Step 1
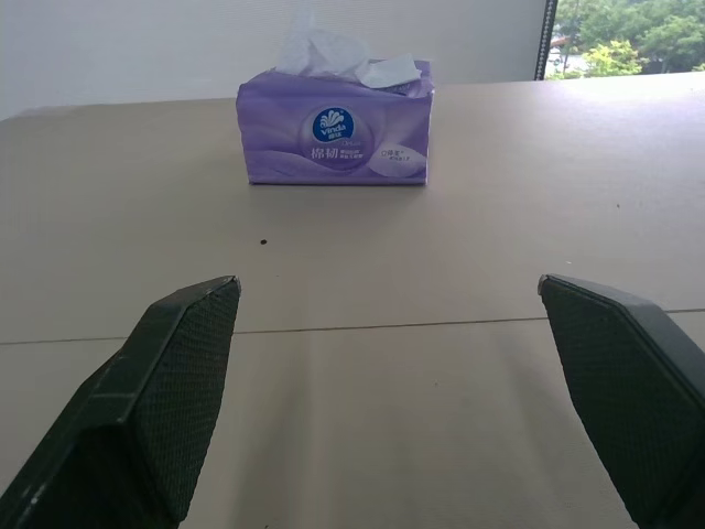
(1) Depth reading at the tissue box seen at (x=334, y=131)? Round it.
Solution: Depth: 26 cm.
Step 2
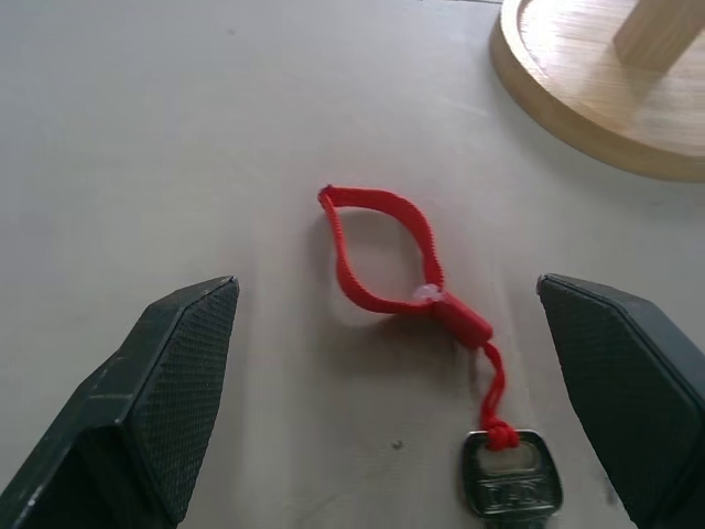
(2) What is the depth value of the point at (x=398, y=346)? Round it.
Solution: Roughly 11 cm from the viewpoint.
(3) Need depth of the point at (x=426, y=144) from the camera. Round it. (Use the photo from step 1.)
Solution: Its depth is about 27 cm.
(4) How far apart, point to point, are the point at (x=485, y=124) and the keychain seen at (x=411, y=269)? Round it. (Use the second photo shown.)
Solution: About 8 cm.
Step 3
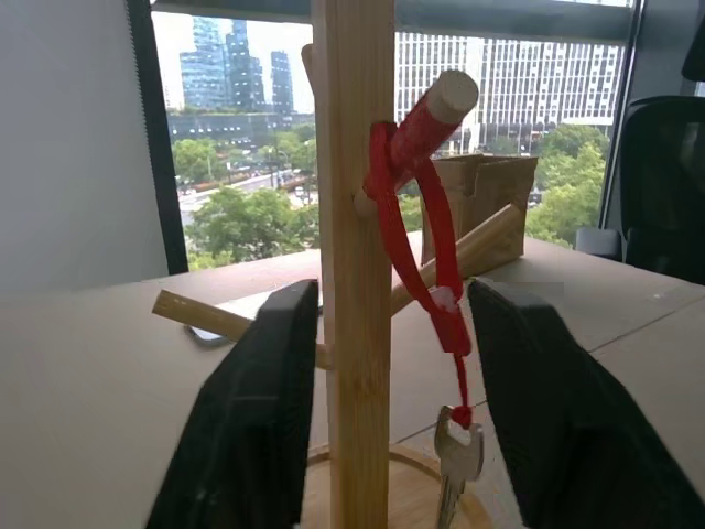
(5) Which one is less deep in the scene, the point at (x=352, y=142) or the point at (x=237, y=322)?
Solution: The point at (x=352, y=142) is closer to the camera.
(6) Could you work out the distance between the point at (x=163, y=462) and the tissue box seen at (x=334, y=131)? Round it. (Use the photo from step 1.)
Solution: About 23 cm, straight-line.
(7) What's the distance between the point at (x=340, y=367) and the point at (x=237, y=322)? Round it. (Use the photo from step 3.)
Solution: Estimated: 5 cm.
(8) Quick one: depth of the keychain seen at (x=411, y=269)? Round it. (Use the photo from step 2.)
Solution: It's about 12 cm away.
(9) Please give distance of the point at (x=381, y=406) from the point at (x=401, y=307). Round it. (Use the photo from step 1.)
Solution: I'd say 5 cm.
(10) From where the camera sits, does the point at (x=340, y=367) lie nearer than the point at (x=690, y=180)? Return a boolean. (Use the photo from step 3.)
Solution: true
